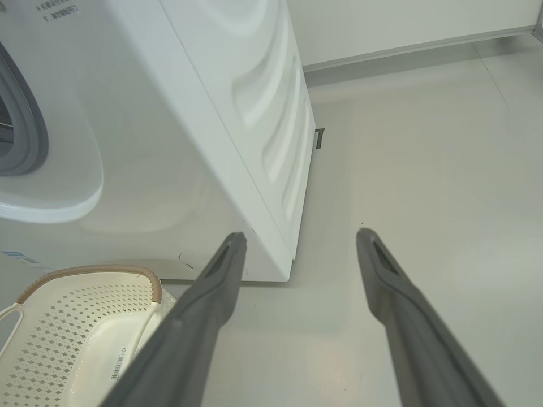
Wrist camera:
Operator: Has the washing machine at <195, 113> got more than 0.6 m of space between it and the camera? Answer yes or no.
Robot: No.
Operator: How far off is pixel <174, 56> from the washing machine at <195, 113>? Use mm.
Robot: Roughly 44 mm.
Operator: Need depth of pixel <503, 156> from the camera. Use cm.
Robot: Looks like 47.4 cm.
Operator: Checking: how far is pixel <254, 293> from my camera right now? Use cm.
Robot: Around 48.0 cm.
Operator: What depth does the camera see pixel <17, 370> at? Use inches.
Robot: Approximately 17.3 in.
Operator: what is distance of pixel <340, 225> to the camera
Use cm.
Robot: Depth: 50.5 cm.
